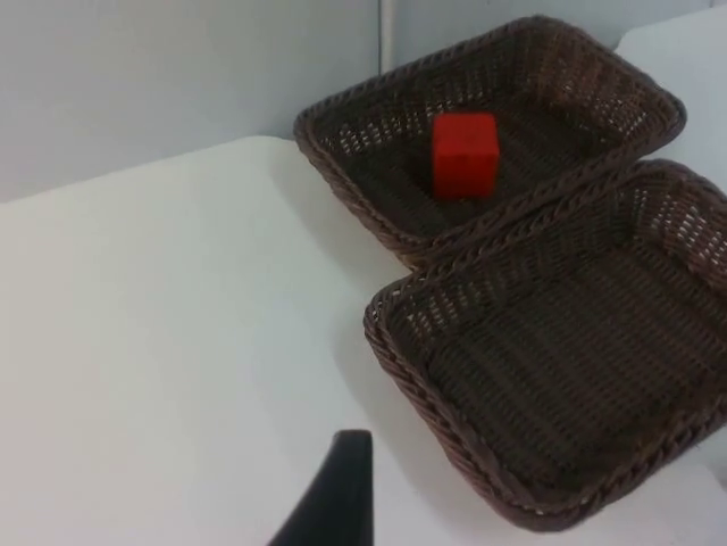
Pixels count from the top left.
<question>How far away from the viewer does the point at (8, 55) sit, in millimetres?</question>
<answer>~526 mm</answer>
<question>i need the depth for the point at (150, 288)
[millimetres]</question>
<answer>~567 mm</answer>
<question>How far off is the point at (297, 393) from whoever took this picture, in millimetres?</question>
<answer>~508 mm</answer>
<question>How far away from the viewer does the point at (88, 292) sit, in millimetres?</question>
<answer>~566 mm</answer>
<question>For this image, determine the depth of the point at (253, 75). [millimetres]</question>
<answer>~623 mm</answer>
